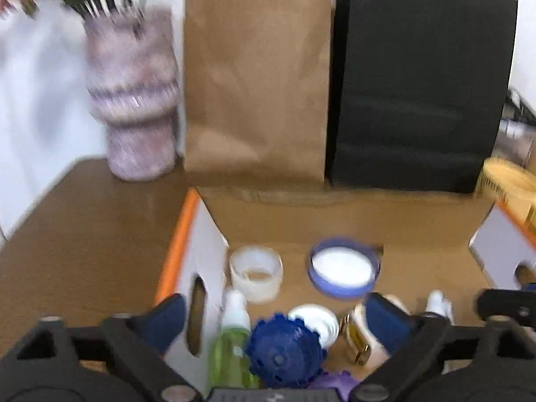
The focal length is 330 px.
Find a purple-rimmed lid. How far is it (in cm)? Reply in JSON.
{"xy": [343, 267], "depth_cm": 30.2}
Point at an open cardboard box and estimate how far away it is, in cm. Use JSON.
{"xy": [411, 231], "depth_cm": 32.4}
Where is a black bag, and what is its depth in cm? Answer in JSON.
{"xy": [420, 72], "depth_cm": 36.8}
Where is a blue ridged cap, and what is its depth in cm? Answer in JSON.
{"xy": [284, 351], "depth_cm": 19.6}
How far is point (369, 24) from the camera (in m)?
0.339
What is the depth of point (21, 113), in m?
0.479
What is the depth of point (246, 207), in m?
0.303
